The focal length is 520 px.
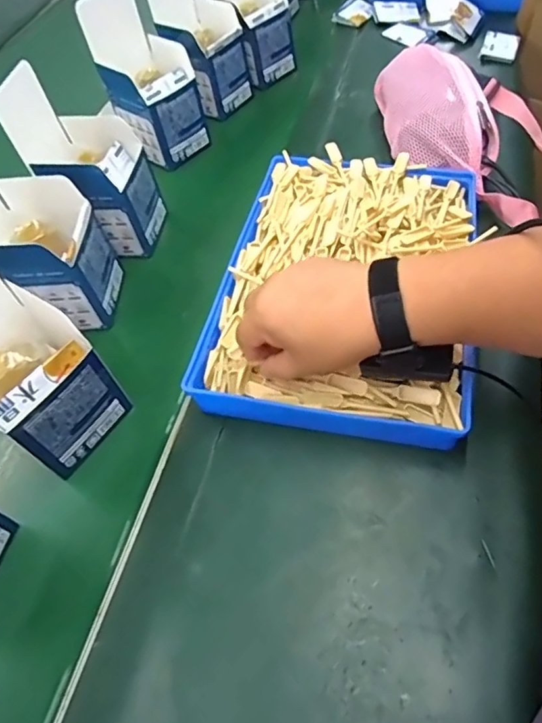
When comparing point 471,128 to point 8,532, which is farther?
point 471,128

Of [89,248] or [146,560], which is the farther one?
[89,248]

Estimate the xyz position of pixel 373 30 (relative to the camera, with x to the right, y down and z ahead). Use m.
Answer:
(0.174, -0.562, 0.827)

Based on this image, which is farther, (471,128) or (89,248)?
(471,128)

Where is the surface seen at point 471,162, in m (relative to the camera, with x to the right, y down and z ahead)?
(0.226, -0.224, 0.549)

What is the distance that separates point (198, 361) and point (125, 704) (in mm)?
239

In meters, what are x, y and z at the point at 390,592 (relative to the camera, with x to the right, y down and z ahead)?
(0.086, 0.161, 0.374)

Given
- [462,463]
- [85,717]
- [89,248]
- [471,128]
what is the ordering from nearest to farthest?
[85,717], [462,463], [89,248], [471,128]

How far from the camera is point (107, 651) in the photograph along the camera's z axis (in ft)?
1.25

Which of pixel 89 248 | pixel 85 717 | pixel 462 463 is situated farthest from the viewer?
pixel 89 248

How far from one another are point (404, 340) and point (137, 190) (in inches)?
14.01

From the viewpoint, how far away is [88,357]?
0.42 metres

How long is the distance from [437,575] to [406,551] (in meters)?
0.03

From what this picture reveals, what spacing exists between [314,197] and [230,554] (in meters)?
0.35

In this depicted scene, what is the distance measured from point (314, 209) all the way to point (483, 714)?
0.43m

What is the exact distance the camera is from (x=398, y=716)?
33.6cm

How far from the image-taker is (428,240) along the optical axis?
493 mm

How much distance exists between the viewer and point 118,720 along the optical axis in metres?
0.36

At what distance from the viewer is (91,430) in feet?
1.51

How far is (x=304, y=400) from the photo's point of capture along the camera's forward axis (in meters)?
0.43

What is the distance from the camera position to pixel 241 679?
366mm

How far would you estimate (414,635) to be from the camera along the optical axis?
35.7cm

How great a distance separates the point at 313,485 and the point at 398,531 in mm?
73
